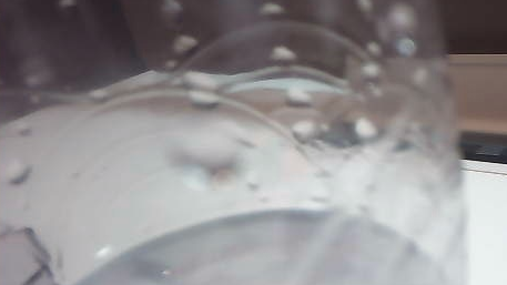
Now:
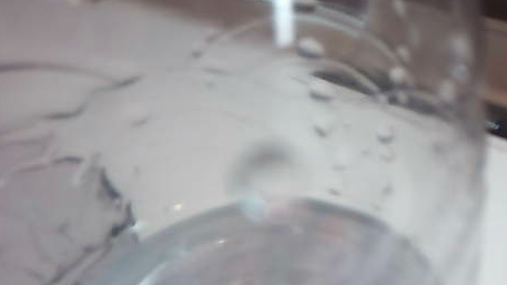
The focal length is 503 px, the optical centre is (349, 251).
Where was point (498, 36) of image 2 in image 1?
[488, 70]
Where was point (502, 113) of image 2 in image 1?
[503, 142]
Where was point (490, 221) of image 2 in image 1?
[493, 242]
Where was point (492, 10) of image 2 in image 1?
[478, 48]
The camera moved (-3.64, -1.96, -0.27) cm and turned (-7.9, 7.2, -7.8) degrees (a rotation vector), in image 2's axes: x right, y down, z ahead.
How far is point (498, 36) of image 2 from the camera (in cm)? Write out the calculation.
Match in image 1: (488, 70)
Lens distortion: small
Without the rotation = (488, 70) rotated by (7.9, -7.2, 7.8) degrees = (457, 12)
Disparity in x = 457 - 498 = -41 px
Pixels from centre = 457 - 349 = 108 px
Depth = (focal length * move right - pixels from centre * move ahead) / disparity = (503 * (-3.64) - 108 * (-0.27)) / (-41) = (-1830.92 - (-29.16)) / (-41) = -1801.76 / (-41) = 43.9 cm
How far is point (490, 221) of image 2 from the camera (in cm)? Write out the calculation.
Match in image 1: (493, 242)
Lens distortion: small
Without the rotation = (493, 242) rotated by (7.9, -7.2, 7.8) degrees = (432, 189)
Disparity in x = 432 - 490 = -58 px
Pixels from centre = 432 - 349 = 83 px
Depth = (focal length * move right - pixels from centre * move ahead) / disparity = (503 * (-3.64) - 83 * (-0.27)) / (-58) = (-1830.92 - (-22.41)) / (-58) = -1808.51 / (-58) = 31.2 cm
